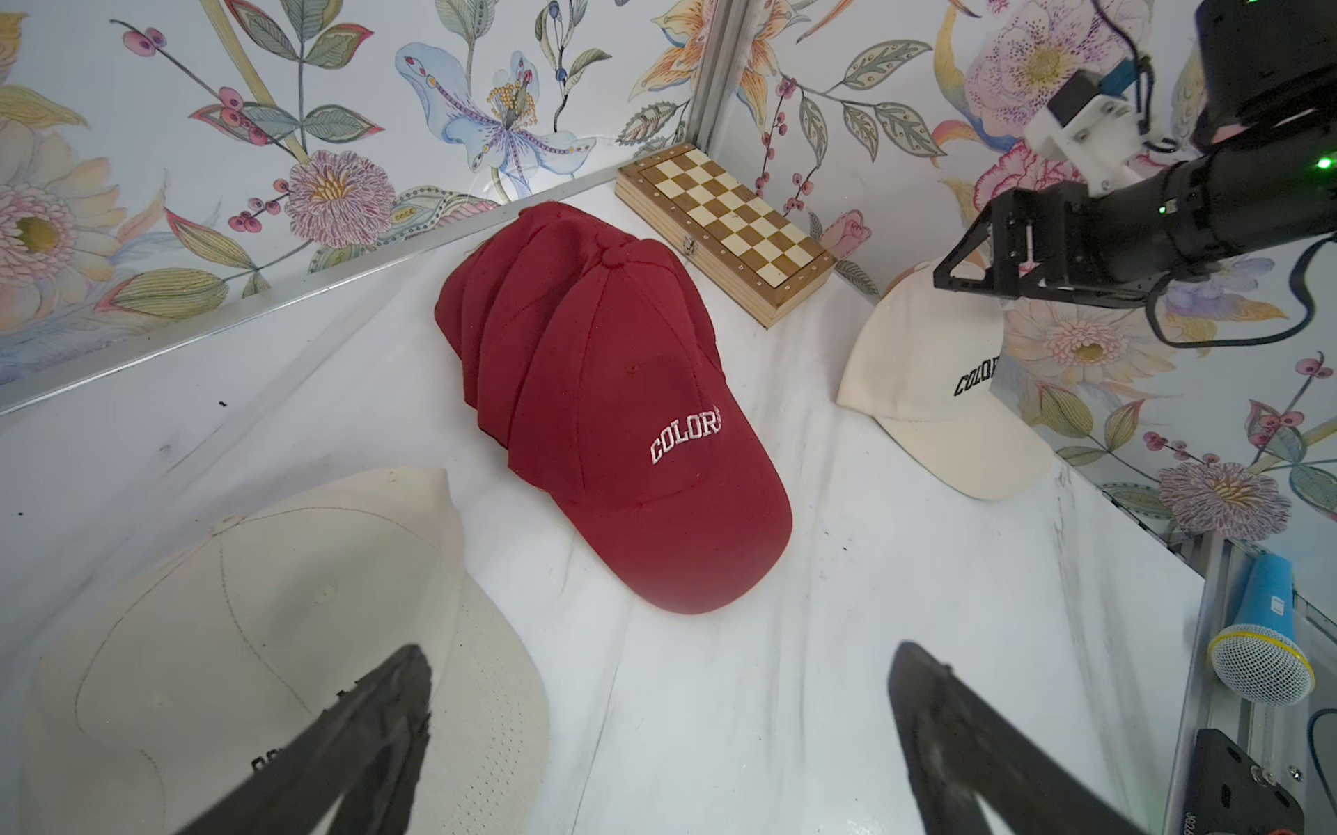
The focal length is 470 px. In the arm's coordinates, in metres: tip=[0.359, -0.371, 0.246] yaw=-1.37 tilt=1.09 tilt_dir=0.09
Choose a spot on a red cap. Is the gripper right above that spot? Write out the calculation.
Red cap: at (634, 439)
Where the gripper would land: (581, 729)
Error right in the picture ≈ 0.013 m
Error up in the picture ≈ 0.143 m
Picture right, in the arm's axes = (cos(yaw), sin(yaw)) = (cos(-1.37), sin(-1.37)) = (0.199, -0.980)
Picture up, in the arm's axes = (-sin(yaw), cos(yaw)) = (0.980, 0.199)
Move = error right × picture right + error up × picture up = 0.013 × (0.199, -0.980) + 0.143 × (0.980, 0.199) = (0.143, 0.016) m
Goal = tip + move = (0.359, -0.371) + (0.143, 0.016) = (0.502, -0.355) m
Distance to move = √(0.143² + 0.016²) = 0.144 m
Lined up (within 0.02 m)? 0.144 ≥ 0.02, so no
